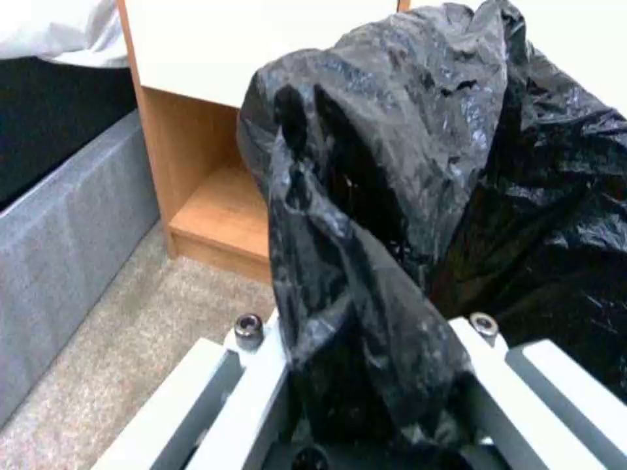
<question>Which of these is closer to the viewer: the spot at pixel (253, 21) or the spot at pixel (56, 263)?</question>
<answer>The spot at pixel (253, 21).</answer>
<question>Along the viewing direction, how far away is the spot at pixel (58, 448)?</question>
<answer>42.9 centimetres.</answer>
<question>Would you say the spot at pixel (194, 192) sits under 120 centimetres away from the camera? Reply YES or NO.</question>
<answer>YES.</answer>
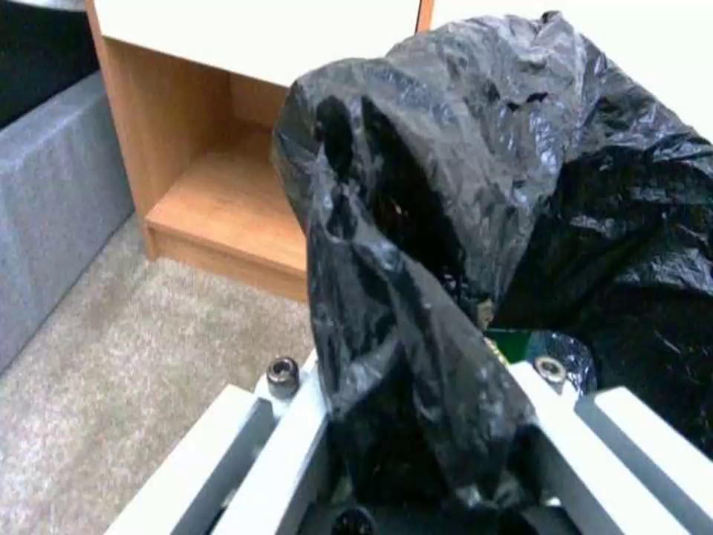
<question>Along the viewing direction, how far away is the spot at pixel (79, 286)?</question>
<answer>55.5 centimetres.</answer>
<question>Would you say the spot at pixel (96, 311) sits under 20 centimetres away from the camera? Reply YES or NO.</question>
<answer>NO.</answer>
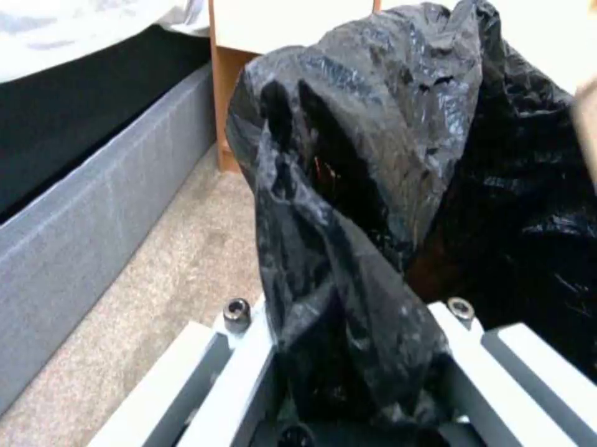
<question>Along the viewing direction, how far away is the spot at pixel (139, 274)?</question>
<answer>64.4 centimetres.</answer>
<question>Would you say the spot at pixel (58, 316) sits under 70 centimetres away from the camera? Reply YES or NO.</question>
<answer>YES.</answer>
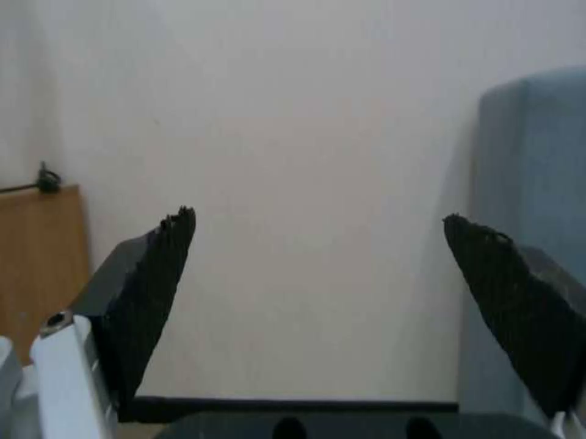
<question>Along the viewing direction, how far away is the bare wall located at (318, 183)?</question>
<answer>63.4 centimetres.</answer>
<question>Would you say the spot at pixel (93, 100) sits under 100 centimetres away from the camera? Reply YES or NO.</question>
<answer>YES.</answer>
